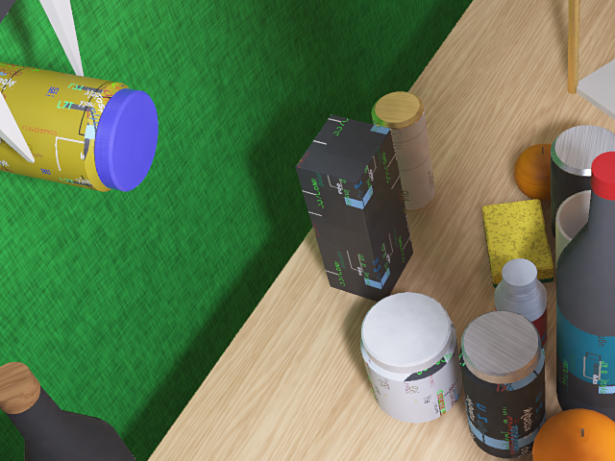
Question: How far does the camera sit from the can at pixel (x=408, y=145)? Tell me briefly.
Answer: Approximately 99.7 cm.

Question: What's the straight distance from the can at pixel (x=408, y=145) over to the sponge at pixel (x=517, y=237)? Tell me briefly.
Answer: Roughly 14.4 cm.

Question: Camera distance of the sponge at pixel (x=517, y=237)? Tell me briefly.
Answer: Close to 99.4 cm.

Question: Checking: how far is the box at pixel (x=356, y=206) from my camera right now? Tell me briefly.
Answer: Roughly 89.3 cm.

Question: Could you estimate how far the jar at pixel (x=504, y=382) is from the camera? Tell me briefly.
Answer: 77.3 cm from the camera.

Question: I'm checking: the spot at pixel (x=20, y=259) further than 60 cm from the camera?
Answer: Yes

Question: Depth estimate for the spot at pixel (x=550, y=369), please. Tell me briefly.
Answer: Somewhere near 92.0 cm.

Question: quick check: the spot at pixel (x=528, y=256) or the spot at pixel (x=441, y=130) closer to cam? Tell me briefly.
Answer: Going with the spot at pixel (x=528, y=256).

